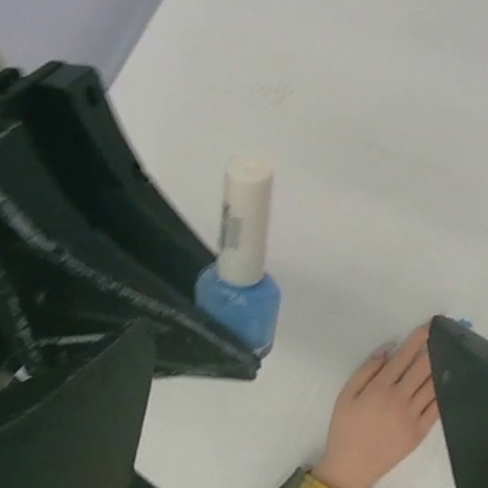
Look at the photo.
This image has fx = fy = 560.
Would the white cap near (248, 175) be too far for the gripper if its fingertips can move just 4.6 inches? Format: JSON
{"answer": false}
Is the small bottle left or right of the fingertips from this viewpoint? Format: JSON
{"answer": "left"}
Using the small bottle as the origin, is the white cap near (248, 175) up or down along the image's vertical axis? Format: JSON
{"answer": "up"}
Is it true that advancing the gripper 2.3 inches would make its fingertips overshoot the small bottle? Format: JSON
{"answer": true}
